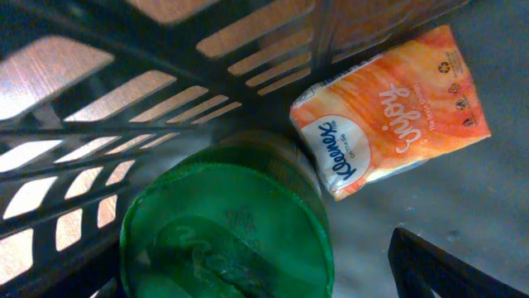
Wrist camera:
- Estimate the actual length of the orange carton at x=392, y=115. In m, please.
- It measures roughly 0.073 meters.
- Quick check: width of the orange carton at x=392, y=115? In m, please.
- Looks like 0.050 meters.
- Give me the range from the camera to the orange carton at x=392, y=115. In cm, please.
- I'd estimate 11.6 centimeters.
